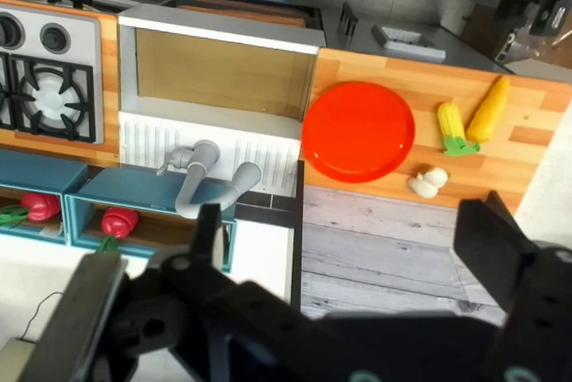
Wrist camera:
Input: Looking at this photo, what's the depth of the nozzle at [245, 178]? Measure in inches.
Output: It's roughly 28.1 inches from the lens.
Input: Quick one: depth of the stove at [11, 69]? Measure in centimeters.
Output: That's 72.8 centimeters.
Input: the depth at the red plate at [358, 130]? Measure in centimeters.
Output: Around 71.0 centimeters.
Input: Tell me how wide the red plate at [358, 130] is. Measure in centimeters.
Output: Just about 17.9 centimeters.
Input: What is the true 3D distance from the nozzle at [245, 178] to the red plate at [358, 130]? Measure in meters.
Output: approx 0.202 meters
